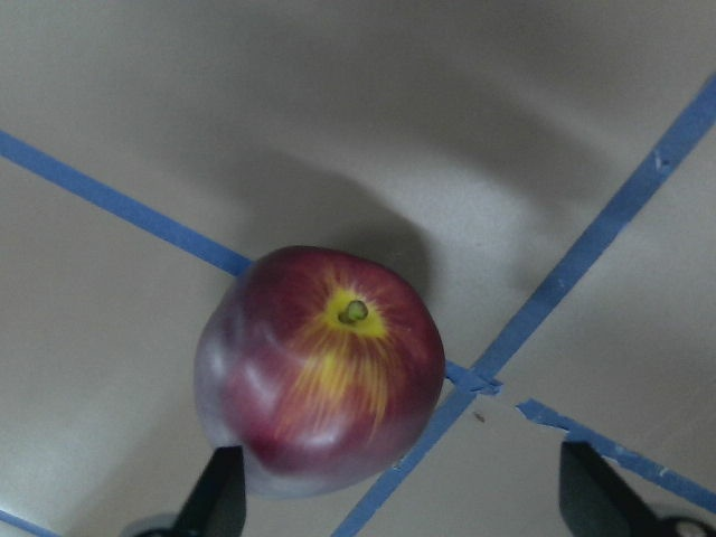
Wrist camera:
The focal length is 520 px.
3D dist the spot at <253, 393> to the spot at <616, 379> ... 14.1 cm
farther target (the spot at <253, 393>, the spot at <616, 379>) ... the spot at <616, 379>
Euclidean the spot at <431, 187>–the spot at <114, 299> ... 13.9 cm
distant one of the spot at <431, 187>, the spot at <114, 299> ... the spot at <114, 299>
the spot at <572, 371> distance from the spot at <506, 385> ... 2.5 cm
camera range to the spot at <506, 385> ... 20.7 cm
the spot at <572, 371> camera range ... 20.0 cm
